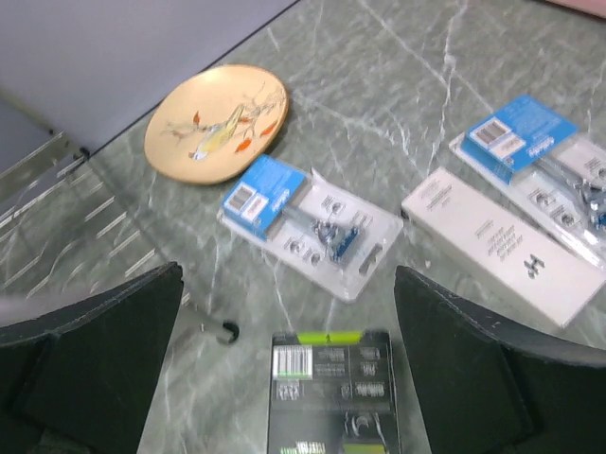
1. Does the white box at x=525, y=267 lie left or right of the jaws?
right
2. How far away from the fingertips is the black-and-lime box at x=333, y=388? Give it in cm.
16.7 centimetres
3. What's the along-axis gap between the gripper tips and the white box at x=525, y=267? Give it in cm.
9.0 centimetres
